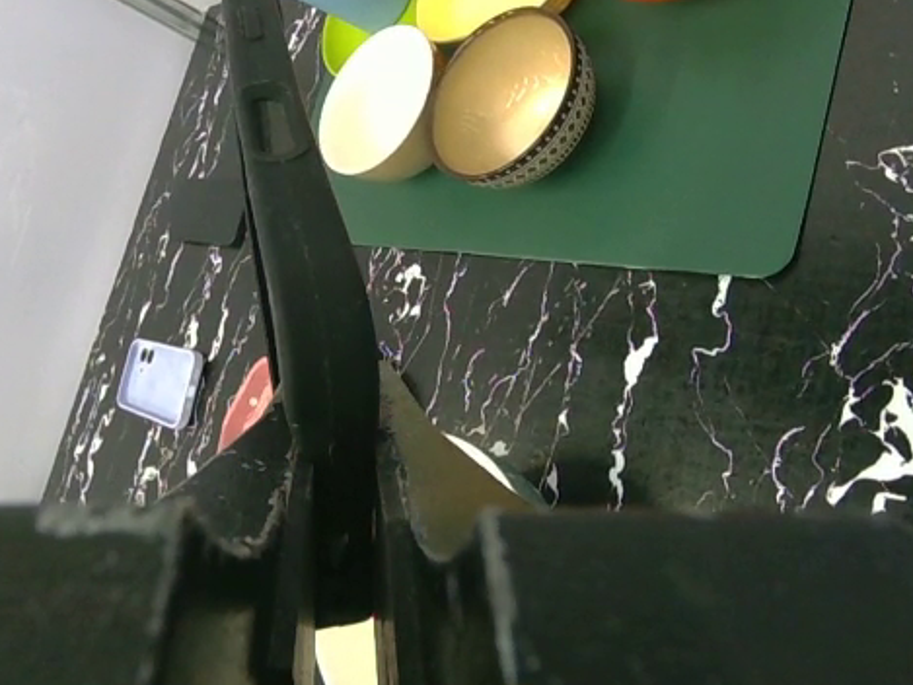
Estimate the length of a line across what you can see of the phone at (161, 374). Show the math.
Physical size ≈ 7.6 cm
Edges: (150, 419), (169, 346)
Apparent size = sqrt((169 - 150)^2 + (419 - 346)^2) = 75 px
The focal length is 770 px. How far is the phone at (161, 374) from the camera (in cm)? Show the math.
Distance from the camera = focal length * physical size / apparent size = 770 * 7.6 / 75 = 78.0 cm
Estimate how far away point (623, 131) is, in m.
0.450
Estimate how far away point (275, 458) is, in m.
0.093
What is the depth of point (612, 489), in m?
0.392
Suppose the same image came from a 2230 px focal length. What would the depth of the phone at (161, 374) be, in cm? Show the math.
Distance from the camera = focal length * physical size / apparent size = 2230 * 7.6 / 75 = 226.0 cm
